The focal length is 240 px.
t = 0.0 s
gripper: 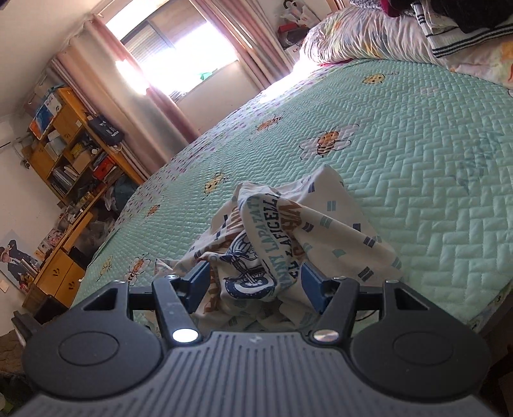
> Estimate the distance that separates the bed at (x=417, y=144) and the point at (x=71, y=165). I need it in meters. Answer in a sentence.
The bed at (x=417, y=144) and the point at (x=71, y=165) sit about 2.90 metres from each other.
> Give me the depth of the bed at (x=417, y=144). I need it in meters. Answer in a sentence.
The bed at (x=417, y=144) is at a depth of 0.28 metres.
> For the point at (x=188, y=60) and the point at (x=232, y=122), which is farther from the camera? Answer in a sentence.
Of the point at (x=188, y=60) and the point at (x=232, y=122), the more remote from the camera is the point at (x=188, y=60).
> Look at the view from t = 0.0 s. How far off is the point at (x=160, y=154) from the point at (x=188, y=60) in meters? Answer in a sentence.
The distance from the point at (x=188, y=60) to the point at (x=160, y=154) is 1.41 metres.
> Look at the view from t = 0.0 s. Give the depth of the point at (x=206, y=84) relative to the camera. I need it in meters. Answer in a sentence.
The range from the camera to the point at (x=206, y=84) is 2.29 metres.
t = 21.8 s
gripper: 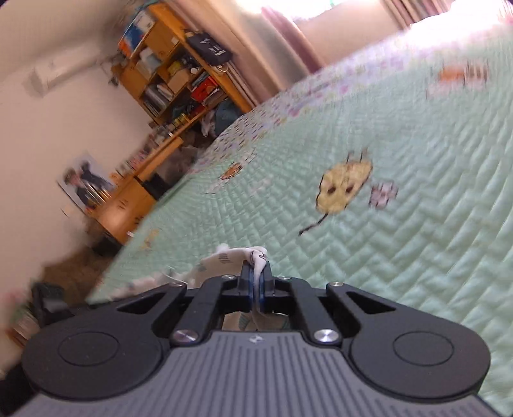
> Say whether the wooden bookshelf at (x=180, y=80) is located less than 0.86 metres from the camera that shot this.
no
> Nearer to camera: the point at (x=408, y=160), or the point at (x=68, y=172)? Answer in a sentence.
Comparing the point at (x=408, y=160) with the point at (x=68, y=172), the nearer to the camera is the point at (x=408, y=160).
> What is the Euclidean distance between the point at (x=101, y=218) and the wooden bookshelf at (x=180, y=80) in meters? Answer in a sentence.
The Euclidean distance from the point at (x=101, y=218) to the wooden bookshelf at (x=180, y=80) measures 1.47 metres.
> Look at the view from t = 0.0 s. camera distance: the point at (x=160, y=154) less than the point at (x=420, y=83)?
no
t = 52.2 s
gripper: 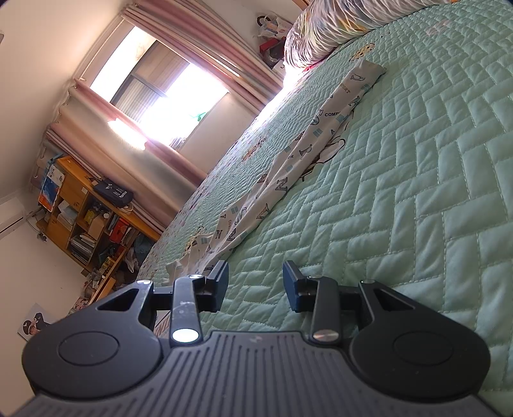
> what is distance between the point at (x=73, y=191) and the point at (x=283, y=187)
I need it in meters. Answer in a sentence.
The distance separating the point at (x=73, y=191) and the point at (x=283, y=187) is roughly 2.61 metres.
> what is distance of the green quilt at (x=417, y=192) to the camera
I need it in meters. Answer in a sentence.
The depth at the green quilt at (x=417, y=192) is 0.11 metres.
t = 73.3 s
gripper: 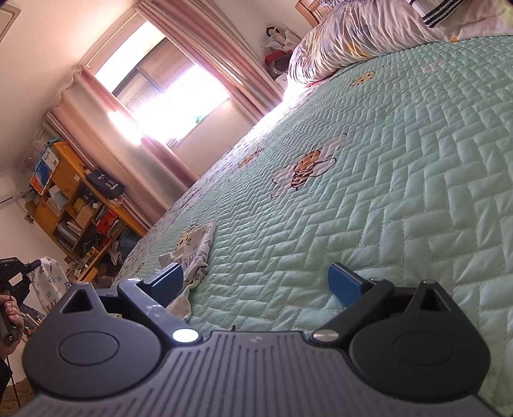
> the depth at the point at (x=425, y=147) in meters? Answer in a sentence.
The point at (x=425, y=147) appears at a camera distance of 0.17 metres.
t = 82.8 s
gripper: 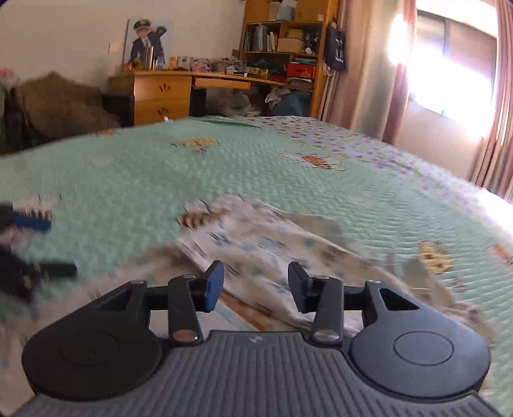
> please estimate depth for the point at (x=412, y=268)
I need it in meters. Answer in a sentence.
The distance from the camera to the point at (x=412, y=268) is 0.27 metres.
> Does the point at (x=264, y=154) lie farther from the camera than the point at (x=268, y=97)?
no
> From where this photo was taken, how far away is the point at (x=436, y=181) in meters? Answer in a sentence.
In camera coordinates, the point at (x=436, y=181) has a depth of 0.78 metres.
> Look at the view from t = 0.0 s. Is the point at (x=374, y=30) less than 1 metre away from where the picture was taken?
yes
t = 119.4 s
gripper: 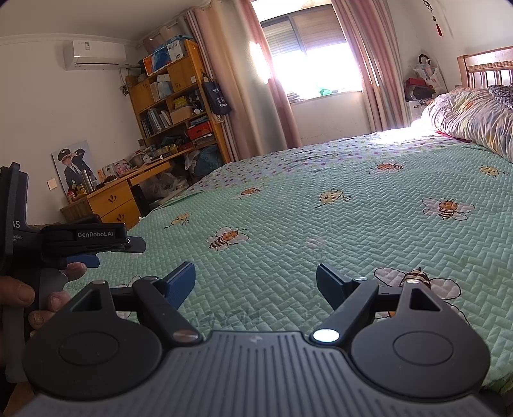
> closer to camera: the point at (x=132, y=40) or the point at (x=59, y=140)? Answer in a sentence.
From the camera's viewpoint, the closer of the point at (x=132, y=40) and the point at (x=59, y=140) is the point at (x=59, y=140).
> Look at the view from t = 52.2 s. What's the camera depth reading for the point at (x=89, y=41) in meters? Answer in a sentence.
Along the camera's viewing axis, the point at (x=89, y=41) is 1.58 metres out.
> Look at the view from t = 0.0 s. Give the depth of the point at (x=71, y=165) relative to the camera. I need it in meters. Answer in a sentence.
From the lens, the point at (x=71, y=165) is about 2.03 metres away.
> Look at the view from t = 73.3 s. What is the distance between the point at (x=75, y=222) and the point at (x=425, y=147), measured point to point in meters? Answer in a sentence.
As the crow flies, the point at (x=75, y=222) to the point at (x=425, y=147) is 2.88 metres.
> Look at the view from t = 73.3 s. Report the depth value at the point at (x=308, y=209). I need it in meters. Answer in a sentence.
The depth of the point at (x=308, y=209) is 0.25 metres.
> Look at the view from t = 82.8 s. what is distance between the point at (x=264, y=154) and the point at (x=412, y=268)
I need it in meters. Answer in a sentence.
The Euclidean distance from the point at (x=264, y=154) to the point at (x=412, y=268) measures 0.46 metres.
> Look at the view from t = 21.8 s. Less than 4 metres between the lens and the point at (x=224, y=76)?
yes
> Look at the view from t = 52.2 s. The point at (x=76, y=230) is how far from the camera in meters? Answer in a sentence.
Measured from the camera, the point at (x=76, y=230) is 2.14 metres away.
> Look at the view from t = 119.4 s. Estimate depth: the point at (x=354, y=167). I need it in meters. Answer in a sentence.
The image puts the point at (x=354, y=167) at a depth of 0.91 metres.
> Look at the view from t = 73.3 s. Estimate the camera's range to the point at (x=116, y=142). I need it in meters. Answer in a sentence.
Along the camera's viewing axis, the point at (x=116, y=142) is 2.18 metres out.
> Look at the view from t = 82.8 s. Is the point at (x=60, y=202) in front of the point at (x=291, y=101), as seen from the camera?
yes
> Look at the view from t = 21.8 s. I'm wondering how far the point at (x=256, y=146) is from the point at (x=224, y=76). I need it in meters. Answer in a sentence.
The straight-line distance between the point at (x=224, y=76) and the point at (x=256, y=146) is 1.64 metres.
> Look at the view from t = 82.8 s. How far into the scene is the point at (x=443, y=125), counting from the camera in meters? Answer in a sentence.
The depth at the point at (x=443, y=125) is 1.59 metres.
